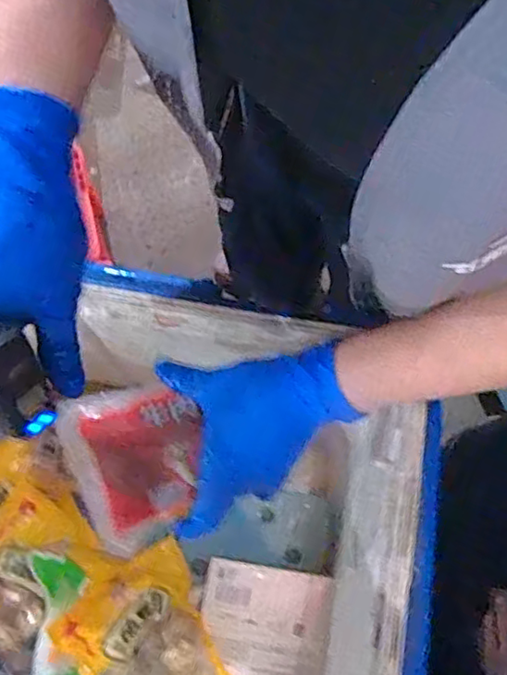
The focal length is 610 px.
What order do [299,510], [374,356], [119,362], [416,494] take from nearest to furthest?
1. [374,356]
2. [416,494]
3. [119,362]
4. [299,510]

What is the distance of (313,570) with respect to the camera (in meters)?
0.696

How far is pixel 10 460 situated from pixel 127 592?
207mm

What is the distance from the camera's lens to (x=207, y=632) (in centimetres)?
65.5

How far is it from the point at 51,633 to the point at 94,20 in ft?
1.955

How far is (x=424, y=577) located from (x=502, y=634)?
0.659ft

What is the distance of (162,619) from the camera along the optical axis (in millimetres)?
660

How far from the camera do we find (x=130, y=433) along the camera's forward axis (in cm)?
48.3

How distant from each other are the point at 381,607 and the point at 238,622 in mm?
277

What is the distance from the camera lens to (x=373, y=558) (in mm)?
469

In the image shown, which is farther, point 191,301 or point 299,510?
point 299,510

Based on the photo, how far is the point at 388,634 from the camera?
425 mm

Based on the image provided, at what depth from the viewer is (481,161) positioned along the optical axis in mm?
213

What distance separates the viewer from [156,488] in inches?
18.94

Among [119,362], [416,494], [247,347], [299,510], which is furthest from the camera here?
[299,510]

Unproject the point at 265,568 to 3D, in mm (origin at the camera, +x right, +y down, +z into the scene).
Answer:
(14, 268, 689)

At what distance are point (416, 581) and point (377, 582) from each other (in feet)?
0.104

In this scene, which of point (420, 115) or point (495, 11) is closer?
point (495, 11)

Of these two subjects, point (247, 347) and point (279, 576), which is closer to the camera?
point (247, 347)

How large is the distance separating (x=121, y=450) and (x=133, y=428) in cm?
2.0

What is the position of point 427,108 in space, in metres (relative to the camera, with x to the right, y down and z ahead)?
(0.059, -0.076, 0.205)

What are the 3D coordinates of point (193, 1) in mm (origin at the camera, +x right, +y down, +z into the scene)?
(-23, -131, 246)

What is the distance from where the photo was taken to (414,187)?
248 mm
